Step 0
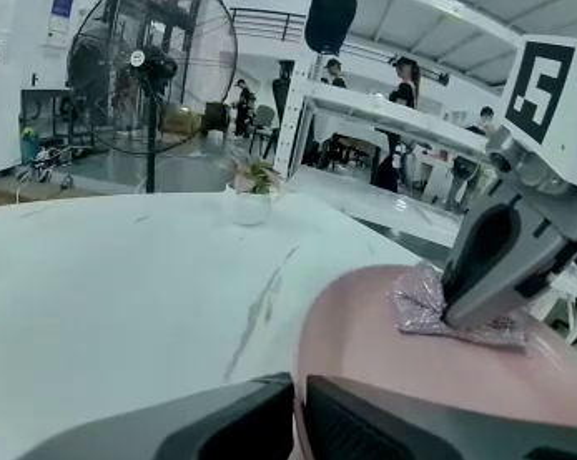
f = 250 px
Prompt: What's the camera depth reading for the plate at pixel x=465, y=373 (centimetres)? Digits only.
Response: 14

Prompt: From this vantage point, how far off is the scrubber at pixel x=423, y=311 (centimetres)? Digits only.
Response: 17

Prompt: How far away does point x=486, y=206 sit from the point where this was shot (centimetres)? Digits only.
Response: 16

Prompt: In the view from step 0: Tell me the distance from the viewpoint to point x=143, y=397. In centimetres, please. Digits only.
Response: 10

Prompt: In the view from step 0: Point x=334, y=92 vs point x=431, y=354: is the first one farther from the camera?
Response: yes

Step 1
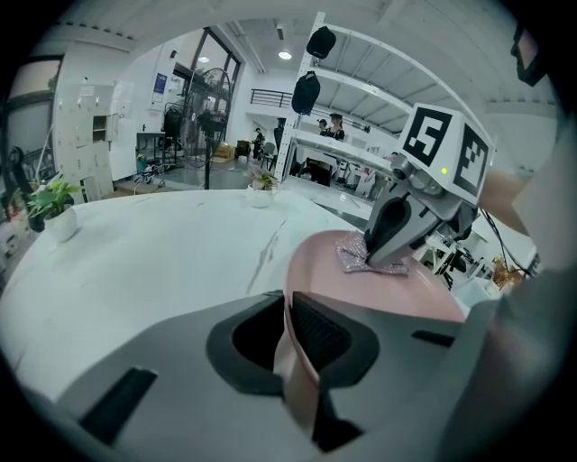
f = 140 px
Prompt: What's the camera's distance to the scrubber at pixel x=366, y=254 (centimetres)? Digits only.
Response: 17

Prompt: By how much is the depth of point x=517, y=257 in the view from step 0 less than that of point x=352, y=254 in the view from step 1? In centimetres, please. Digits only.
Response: 6

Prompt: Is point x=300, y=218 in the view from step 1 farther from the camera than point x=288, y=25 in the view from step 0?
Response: no

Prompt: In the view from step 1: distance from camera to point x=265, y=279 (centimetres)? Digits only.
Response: 14

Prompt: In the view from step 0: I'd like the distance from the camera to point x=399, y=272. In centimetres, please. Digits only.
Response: 20

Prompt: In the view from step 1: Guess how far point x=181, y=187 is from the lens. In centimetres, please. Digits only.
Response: 162

